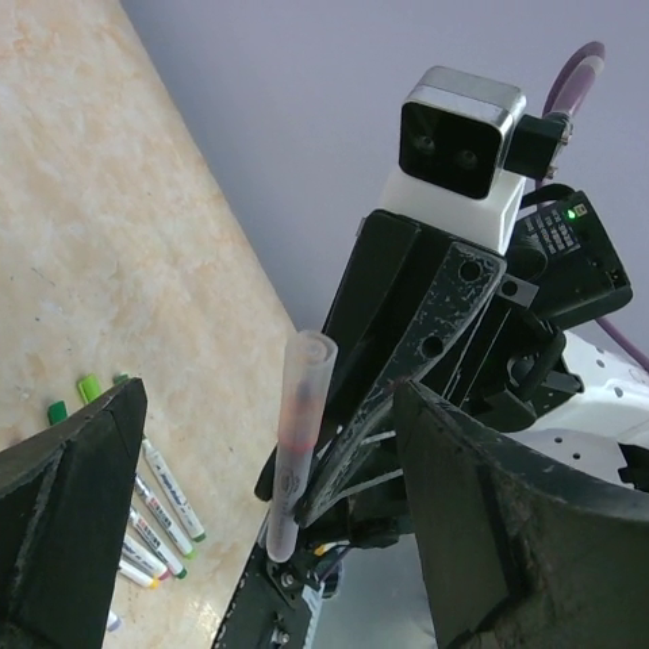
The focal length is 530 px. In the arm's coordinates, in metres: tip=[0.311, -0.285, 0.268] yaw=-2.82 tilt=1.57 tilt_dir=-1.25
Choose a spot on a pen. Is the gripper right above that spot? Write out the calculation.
Pen: pixel (148, 499)
Going straight down, the gripper lands at: (271, 393)
Offset right in the image ~ 0.172 m (as if seen from straight overhead; perspective puts the point's pixel left of the landing spot)
Offset up in the image ~ 0.085 m (as if seen from straight overhead; perspective puts the point's pixel below the landing spot)
Image right, in the arm's axes = (cos(yaw), sin(yaw)) = (cos(-2.82), sin(-2.82)) = (-0.949, -0.316)
Image up, in the arm's axes = (-sin(yaw), cos(yaw)) = (0.316, -0.949)
Move = offset right * image right + offset up * image up = 0.172 * (-0.949, -0.316) + 0.085 * (0.316, -0.949) = (-0.136, -0.135) m
Goal = tip + move = (0.311, -0.285) + (-0.136, -0.135) = (0.175, -0.420) m
Length of the move = sqrt((-0.136)**2 + (-0.135)**2) = 0.192 m
Lined up (within 0.02 m)? 0.192 >= 0.02, so no
